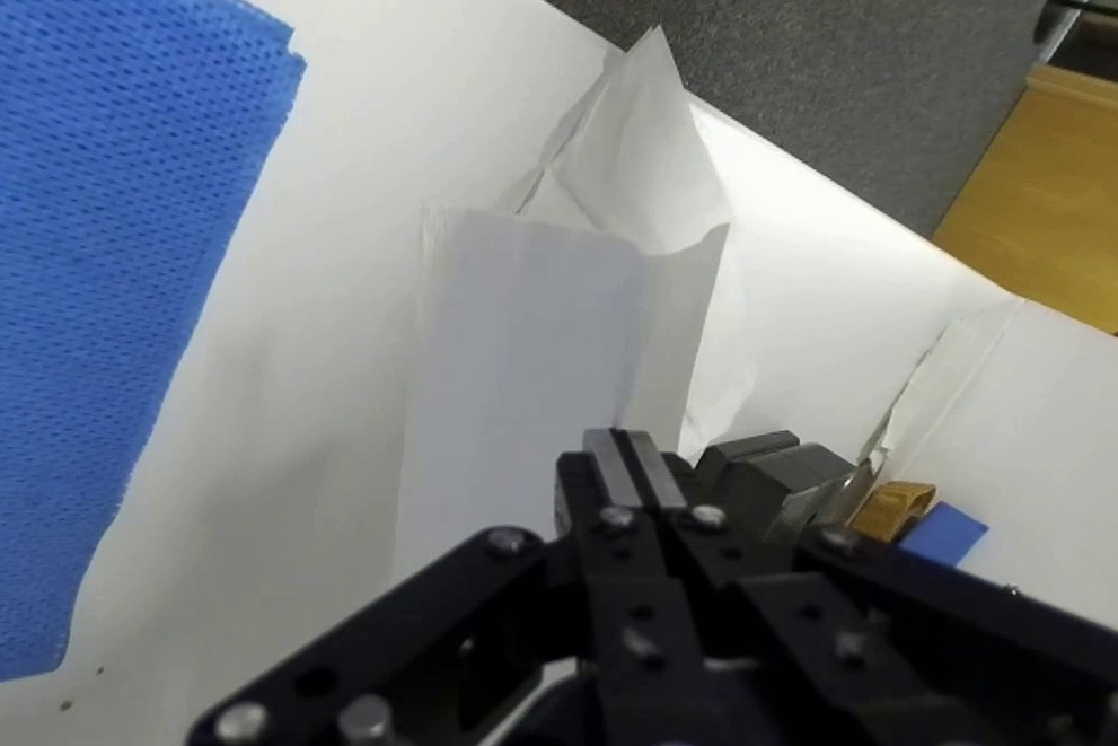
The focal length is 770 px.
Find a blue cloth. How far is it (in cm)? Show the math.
Position in the image: (940, 538)
Endpoints: (922, 518), (964, 555)
Size in the image = √((964 − 922)² + (555 − 518)²) = 56 px
Real size ≈ 9.2 cm
Depth = focal length × real size ÷ size in the image = 770 × 9.2 ÷ 56 = 126.5 cm
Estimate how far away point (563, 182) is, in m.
0.337
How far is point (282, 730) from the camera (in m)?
0.081
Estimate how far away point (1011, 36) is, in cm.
295.6
